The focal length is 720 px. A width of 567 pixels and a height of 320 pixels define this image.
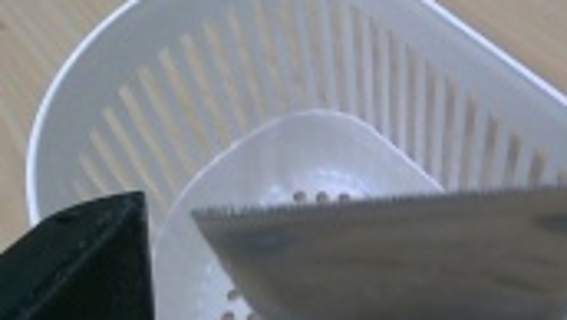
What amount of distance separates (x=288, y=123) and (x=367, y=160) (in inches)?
1.22

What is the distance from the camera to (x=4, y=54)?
349mm

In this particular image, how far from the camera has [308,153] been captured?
26.7 centimetres

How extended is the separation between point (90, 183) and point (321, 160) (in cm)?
9.9

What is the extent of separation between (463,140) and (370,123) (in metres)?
0.050

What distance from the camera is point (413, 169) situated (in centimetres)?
24.0

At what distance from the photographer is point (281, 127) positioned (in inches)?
10.19

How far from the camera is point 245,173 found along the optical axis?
0.861 feet

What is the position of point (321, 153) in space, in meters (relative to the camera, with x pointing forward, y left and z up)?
(0.267, -0.015, 0.002)

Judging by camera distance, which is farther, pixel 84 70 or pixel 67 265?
pixel 84 70

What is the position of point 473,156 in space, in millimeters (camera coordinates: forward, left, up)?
(203, -55, 1)

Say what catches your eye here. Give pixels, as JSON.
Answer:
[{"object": "silvery flat packet", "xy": [426, 275]}]

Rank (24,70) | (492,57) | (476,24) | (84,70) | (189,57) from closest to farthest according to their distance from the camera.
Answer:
(492,57) < (84,70) < (189,57) < (476,24) < (24,70)

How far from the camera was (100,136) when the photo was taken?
0.200 m

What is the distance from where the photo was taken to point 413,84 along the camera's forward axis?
0.692ft

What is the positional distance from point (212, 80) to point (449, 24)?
8.3 centimetres

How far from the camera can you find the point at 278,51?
23.5 centimetres

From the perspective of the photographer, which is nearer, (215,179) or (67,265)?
(67,265)
